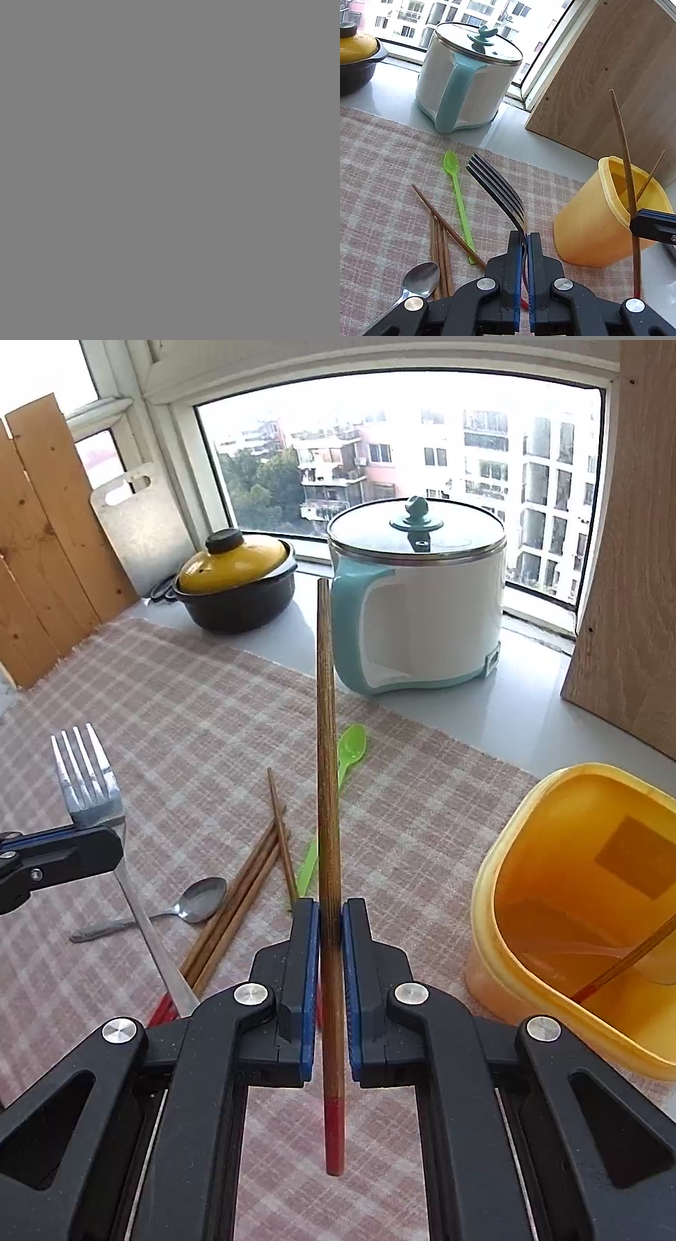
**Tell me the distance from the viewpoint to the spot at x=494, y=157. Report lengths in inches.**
That's 15.7 inches.

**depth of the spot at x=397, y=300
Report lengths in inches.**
The camera is 7.7 inches from the spot at x=397, y=300.

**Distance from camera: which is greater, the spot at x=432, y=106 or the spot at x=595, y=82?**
The spot at x=595, y=82 is deeper.

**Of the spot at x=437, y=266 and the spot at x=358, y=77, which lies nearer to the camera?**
the spot at x=437, y=266

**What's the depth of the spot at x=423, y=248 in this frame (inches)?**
Approximately 9.8 inches.

